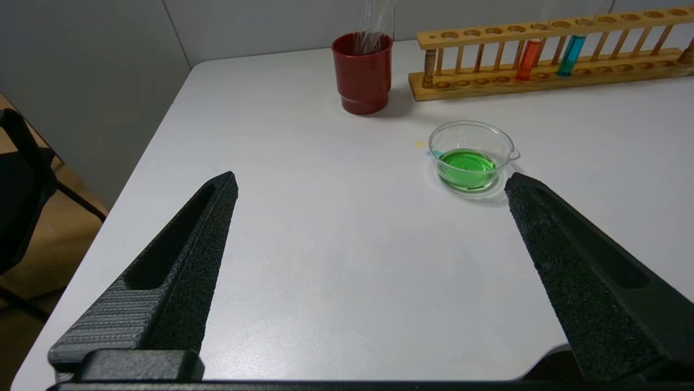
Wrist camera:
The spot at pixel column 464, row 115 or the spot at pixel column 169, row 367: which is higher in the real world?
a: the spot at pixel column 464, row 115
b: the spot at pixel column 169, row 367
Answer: b
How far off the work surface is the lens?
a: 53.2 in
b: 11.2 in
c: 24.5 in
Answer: b
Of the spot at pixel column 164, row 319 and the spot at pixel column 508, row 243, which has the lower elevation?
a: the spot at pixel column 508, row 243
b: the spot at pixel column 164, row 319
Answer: a
